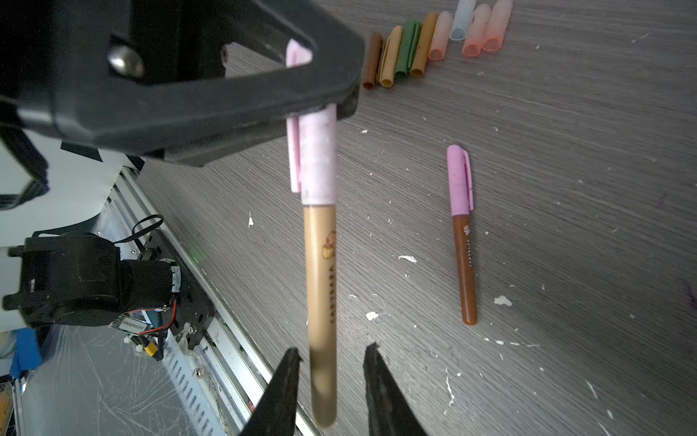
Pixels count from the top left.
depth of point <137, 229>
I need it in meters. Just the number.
0.450

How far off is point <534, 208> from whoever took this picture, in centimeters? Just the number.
18.6

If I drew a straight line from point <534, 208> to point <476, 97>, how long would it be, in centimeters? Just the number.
10.3

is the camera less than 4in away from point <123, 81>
Yes

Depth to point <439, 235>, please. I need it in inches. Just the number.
8.4

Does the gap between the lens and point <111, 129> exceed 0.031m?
Yes

